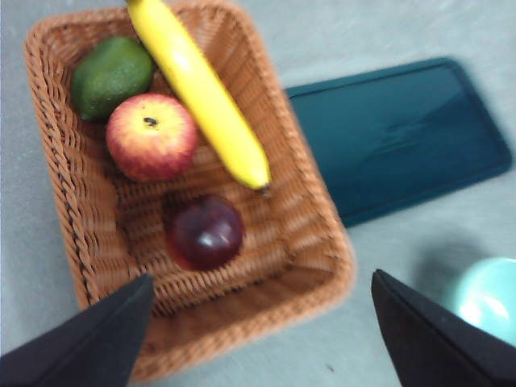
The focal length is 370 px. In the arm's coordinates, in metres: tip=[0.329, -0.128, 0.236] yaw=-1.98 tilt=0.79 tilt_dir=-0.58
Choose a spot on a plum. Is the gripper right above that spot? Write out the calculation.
Plum: at (205, 232)
Where the gripper would land: (229, 320)
Error right in the image ≈ -0.020 m
Error up in the image ≈ 0.057 m
Image right, in the arm's axes = (cos(yaw), sin(yaw)) = (cos(-1.98), sin(-1.98)) = (-0.398, -0.917)
Image up, in the arm's axes = (-sin(yaw), cos(yaw)) = (0.917, -0.398)
Move = error right · image right + error up · image up = -0.020 · (-0.398, -0.917) + 0.057 · (0.917, -0.398) = (0.060, -0.004) m
Target = tip + move = (0.329, -0.128) + (0.060, -0.004) = (0.389, -0.132) m
Distance to move = √(0.060² + (-0.004)²) = 0.060 m
Lined up (within 0.02 m)? 0.060 ≥ 0.02, so no
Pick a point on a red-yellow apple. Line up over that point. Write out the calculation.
Red-yellow apple: at (151, 135)
Where the gripper would land: (229, 320)
Error right in the image ≈ -0.064 m
Error up in the image ≈ 0.125 m
Image right, in the arm's axes = (cos(yaw), sin(yaw)) = (cos(-1.98), sin(-1.98)) = (-0.398, -0.917)
Image up, in the arm's axes = (-sin(yaw), cos(yaw)) = (0.917, -0.398)
Move = error right · image right + error up · image up = -0.064 · (-0.398, -0.917) + 0.125 · (0.917, -0.398) = (0.140, 0.009) m
Target = tip + move = (0.329, -0.128) + (0.140, 0.009) = (0.469, -0.119) m
Distance to move = √(0.140² + 0.009²) = 0.140 m
Lined up before moving (within 0.02 m)? 0.140 ≥ 0.02, so no
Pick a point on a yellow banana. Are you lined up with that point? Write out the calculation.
Yellow banana: at (202, 89)
Where the gripper would land: (229, 320)
Error right in the image ≈ -0.031 m
Error up in the image ≈ 0.185 m
Image right, in the arm's axes = (cos(yaw), sin(yaw)) = (cos(-1.98), sin(-1.98)) = (-0.398, -0.917)
Image up, in the arm's axes = (-sin(yaw), cos(yaw)) = (0.917, -0.398)
Move = error right · image right + error up · image up = -0.031 · (-0.398, -0.917) + 0.185 · (0.917, -0.398) = (0.182, -0.045) m
Target = tip + move = (0.329, -0.128) + (0.182, -0.045) = (0.511, -0.173) m
Distance to move = √(0.182² + (-0.045)²) = 0.187 m
Lined up (within 0.02 m)? 0.187 ≥ 0.02, so no
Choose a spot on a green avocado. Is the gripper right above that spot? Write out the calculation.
Green avocado: at (110, 74)
Where the gripper would land: (229, 320)
Error right in the image ≈ -0.104 m
Error up in the image ≈ 0.183 m
Image right, in the arm's axes = (cos(yaw), sin(yaw)) = (cos(-1.98), sin(-1.98)) = (-0.398, -0.917)
Image up, in the arm's axes = (-sin(yaw), cos(yaw)) = (0.917, -0.398)
Move = error right · image right + error up · image up = -0.104 · (-0.398, -0.917) + 0.183 · (0.917, -0.398) = (0.209, 0.023) m
Target = tip + move = (0.329, -0.128) + (0.209, 0.023) = (0.538, -0.105) m
Distance to move = √(0.209² + 0.023²) = 0.210 m
Lined up (within 0.02 m)? 0.210 ≥ 0.02, so no
